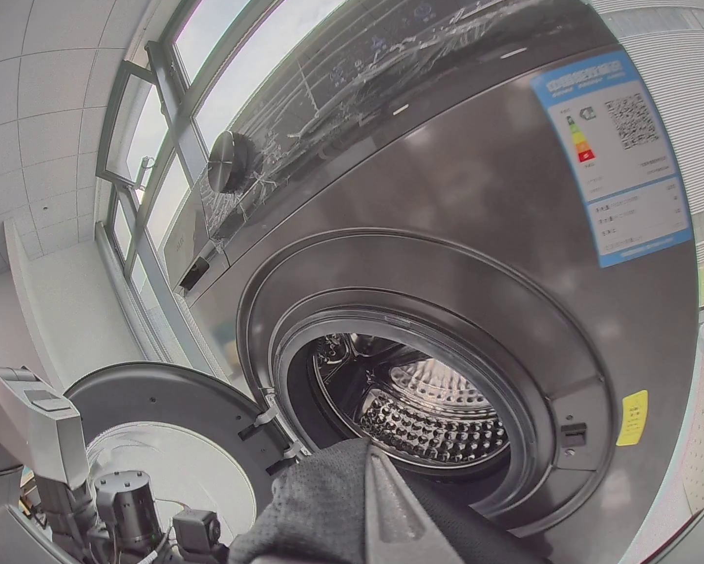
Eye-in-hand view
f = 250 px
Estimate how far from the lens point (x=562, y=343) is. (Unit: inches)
5.2 inches.
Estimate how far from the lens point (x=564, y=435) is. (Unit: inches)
5.6 inches.
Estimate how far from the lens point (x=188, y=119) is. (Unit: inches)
51.3 inches.
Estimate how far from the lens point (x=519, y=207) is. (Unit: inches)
4.8 inches.
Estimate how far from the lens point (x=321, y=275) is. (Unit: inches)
8.8 inches.
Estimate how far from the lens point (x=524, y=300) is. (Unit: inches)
5.4 inches.
